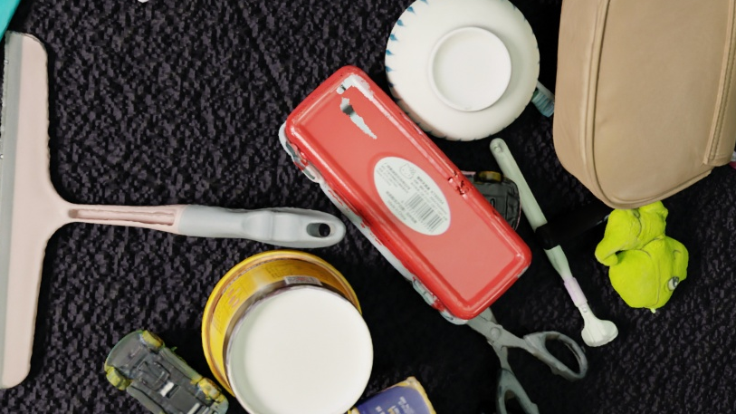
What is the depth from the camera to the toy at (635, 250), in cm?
67.3
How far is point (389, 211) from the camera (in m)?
0.581
